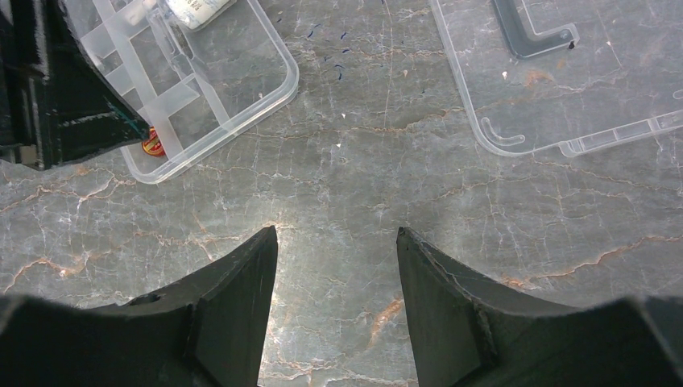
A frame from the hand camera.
Does the lid at pixel 568,66 appear on the left or right relative to the tool tip?
Answer: Right
What is the forward (approach-axis) distance from the jaw tips to the lid at pixel 568,66? No need to be exact.
Answer: 6 inches
